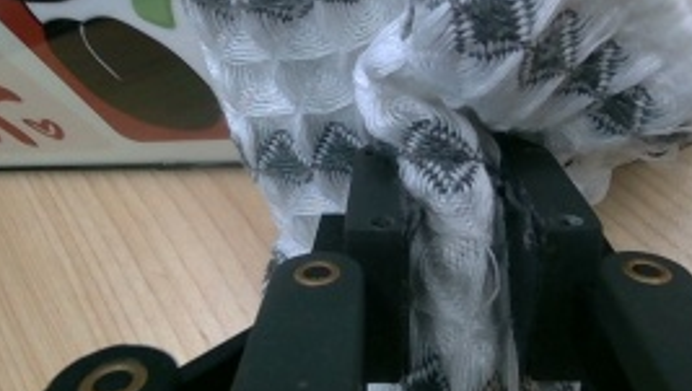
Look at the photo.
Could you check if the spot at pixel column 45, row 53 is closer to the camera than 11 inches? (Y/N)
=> Y.
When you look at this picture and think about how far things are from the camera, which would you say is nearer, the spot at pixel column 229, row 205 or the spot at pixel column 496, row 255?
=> For the spot at pixel column 229, row 205 versus the spot at pixel column 496, row 255, closer to the camera is the spot at pixel column 496, row 255.
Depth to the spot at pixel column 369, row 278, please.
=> The z-distance from the camera to the spot at pixel column 369, row 278 is 3.0 inches.
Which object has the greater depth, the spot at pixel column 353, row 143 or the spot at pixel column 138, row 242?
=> Of the pair the spot at pixel column 353, row 143 and the spot at pixel column 138, row 242, the one farther out is the spot at pixel column 138, row 242.
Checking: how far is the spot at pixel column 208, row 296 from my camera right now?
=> From the look of it, the spot at pixel column 208, row 296 is 6.7 inches from the camera.
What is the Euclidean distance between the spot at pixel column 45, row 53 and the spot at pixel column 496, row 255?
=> The Euclidean distance from the spot at pixel column 45, row 53 to the spot at pixel column 496, row 255 measures 4.7 inches.
